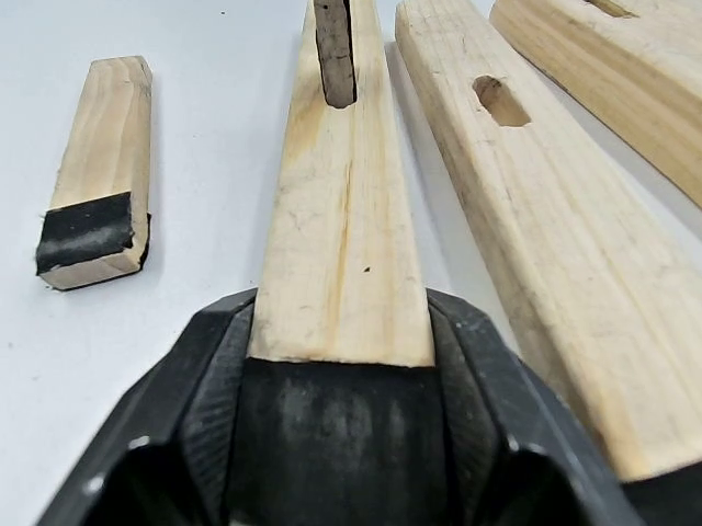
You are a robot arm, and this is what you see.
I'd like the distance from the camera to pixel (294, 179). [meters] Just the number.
0.103
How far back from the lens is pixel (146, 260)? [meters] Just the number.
0.109
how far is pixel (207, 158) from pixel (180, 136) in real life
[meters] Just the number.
0.021
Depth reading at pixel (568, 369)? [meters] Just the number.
0.069
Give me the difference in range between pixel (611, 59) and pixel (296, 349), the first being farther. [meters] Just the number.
0.058
